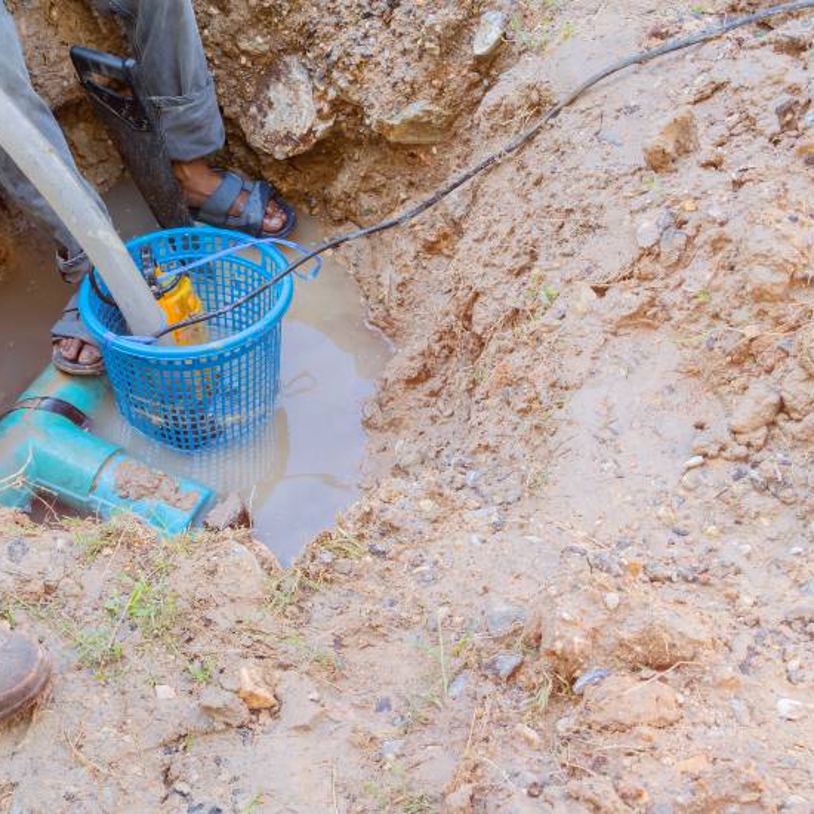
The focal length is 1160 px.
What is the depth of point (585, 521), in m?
1.330
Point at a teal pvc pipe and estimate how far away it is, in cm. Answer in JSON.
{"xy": [77, 463], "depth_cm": 172.4}
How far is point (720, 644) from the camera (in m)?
1.156
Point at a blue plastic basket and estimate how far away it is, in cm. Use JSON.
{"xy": [203, 370], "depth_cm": 175.0}
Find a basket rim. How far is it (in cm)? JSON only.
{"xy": [187, 350], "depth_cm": 168.3}
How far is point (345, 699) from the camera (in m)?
1.260
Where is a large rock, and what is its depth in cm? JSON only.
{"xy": [284, 113], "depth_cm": 211.4}
